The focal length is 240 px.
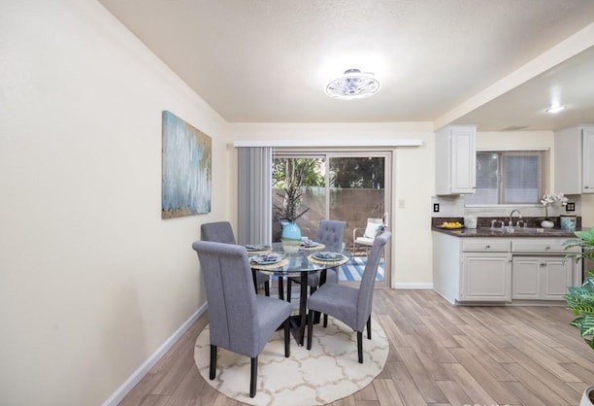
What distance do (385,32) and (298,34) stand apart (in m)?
0.58

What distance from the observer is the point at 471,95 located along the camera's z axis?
257cm

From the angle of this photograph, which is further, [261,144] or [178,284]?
[261,144]

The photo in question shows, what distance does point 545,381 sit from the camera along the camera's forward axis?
5.61 feet

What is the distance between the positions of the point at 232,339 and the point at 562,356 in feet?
8.93

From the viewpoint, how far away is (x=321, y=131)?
350 centimetres

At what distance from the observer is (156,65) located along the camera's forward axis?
1.87 meters

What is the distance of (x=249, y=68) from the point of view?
2021 millimetres

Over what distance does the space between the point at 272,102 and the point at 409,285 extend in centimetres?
314

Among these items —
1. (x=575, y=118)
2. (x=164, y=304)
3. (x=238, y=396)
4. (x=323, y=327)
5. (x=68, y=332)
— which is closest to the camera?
(x=68, y=332)

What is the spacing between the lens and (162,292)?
77.9 inches

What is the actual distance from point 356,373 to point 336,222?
1.59 m

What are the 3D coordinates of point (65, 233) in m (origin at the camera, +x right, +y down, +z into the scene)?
(-1.15, 0.15, 1.16)

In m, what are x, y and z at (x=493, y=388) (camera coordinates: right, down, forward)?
(1.38, 1.30, 1.64)

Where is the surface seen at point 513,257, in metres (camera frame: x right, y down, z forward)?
(2.62, 0.66, 2.86)

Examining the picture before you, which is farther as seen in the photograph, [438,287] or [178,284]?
[438,287]

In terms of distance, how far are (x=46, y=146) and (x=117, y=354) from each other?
129cm

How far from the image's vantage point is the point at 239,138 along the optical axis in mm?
3556

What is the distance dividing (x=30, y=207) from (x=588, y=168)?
17.7 feet

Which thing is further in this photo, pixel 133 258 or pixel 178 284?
pixel 178 284

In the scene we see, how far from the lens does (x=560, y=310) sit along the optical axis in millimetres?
2798

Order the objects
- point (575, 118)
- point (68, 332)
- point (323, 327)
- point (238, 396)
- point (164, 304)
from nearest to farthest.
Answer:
point (68, 332) < point (238, 396) < point (164, 304) < point (323, 327) < point (575, 118)

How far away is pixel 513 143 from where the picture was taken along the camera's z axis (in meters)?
3.49
